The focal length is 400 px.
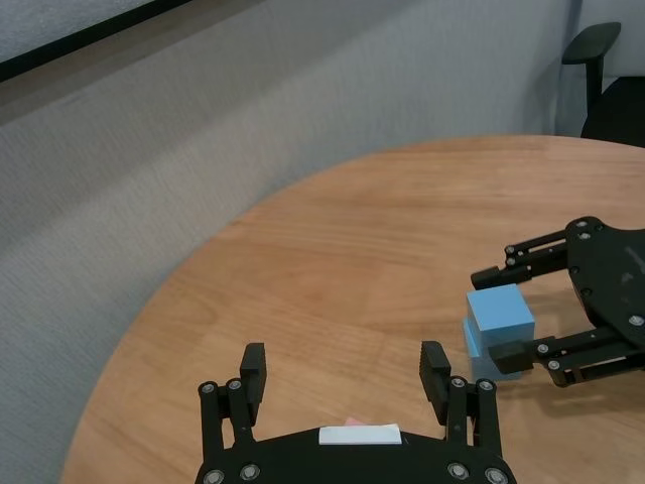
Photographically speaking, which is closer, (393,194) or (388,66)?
(393,194)

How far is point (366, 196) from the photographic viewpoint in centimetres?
46.6

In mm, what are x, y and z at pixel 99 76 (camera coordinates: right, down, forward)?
(-207, -161, 372)

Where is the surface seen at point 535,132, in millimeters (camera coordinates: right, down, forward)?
(649, -338, 1170)

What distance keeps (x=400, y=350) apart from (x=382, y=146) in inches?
18.56

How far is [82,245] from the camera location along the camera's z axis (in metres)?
0.40

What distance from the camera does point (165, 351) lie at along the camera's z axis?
37.3cm

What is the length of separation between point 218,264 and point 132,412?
0.18 metres

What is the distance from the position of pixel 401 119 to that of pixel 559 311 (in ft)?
1.67

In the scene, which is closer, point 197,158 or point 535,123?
point 197,158

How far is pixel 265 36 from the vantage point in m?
0.48

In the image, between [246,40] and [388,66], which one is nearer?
[246,40]

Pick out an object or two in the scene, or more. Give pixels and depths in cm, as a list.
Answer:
- dark chair (617, 109): 99.6 cm

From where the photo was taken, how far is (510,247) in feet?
0.83

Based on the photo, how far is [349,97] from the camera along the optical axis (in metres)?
0.60

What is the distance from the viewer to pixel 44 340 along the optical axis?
40.2 cm

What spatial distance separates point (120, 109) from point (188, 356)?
253mm

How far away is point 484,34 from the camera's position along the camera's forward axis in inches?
32.19
